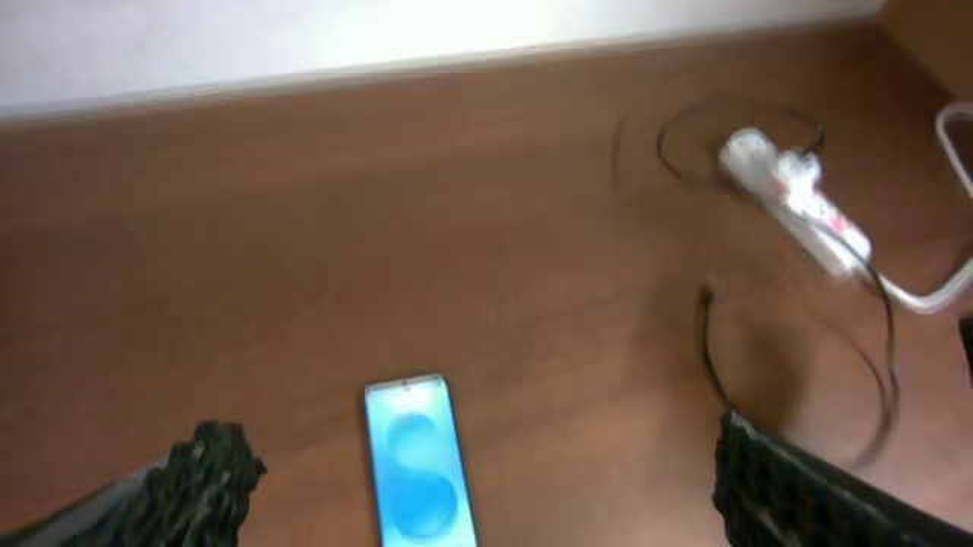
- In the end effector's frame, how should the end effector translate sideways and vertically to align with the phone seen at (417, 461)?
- left: 5.9 cm and down: 25.4 cm
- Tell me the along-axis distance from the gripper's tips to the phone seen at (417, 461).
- ~23.5 cm
